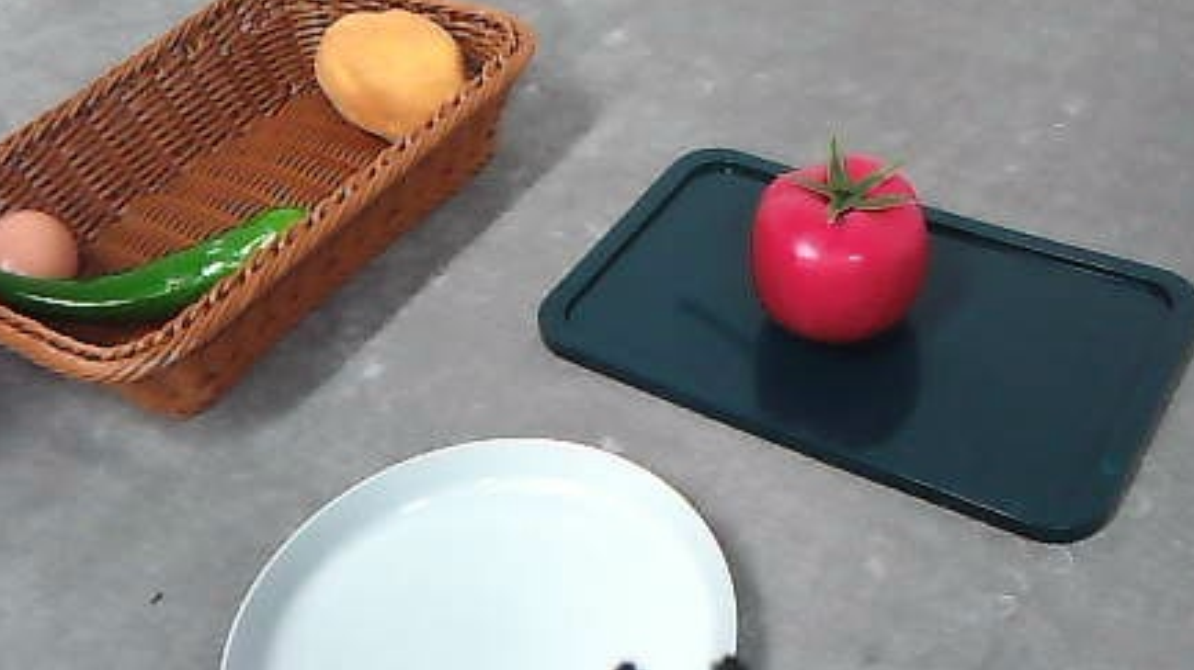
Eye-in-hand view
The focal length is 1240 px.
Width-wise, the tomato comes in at eight centimetres.
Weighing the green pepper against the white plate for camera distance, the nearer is the white plate.
